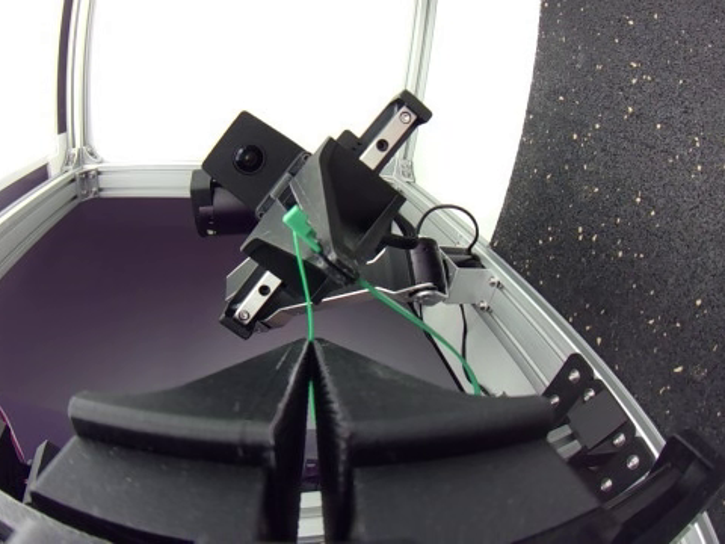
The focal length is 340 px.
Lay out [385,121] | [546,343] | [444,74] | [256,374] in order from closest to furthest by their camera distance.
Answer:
[256,374]
[385,121]
[546,343]
[444,74]

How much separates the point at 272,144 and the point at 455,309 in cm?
49.1

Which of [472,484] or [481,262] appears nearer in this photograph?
[472,484]

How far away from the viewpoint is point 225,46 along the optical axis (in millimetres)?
557

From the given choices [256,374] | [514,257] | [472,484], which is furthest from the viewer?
[514,257]

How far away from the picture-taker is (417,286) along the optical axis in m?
0.441

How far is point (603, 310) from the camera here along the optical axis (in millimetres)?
298

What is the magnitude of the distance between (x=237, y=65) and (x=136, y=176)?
0.326 metres

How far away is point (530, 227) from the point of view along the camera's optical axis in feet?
1.338

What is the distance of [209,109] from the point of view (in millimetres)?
621

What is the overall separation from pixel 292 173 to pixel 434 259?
312mm

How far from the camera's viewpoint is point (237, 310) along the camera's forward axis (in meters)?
0.186

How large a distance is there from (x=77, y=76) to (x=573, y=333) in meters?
0.953

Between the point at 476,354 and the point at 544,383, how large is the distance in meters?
0.182

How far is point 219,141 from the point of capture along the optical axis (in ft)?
0.567

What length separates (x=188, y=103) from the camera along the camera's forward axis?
59.8 centimetres

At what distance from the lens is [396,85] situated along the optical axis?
69.7 centimetres

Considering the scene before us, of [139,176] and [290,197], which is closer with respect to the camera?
[290,197]

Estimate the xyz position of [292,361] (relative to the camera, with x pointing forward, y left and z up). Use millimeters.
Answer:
(79, 16, -22)

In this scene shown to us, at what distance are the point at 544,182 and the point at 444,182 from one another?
0.270 metres

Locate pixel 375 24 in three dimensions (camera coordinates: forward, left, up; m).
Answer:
(0.611, -0.047, 0.535)

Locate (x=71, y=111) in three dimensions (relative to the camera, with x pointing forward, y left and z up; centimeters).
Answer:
(47.3, 60.7, 34.3)

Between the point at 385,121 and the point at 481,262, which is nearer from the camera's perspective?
the point at 385,121
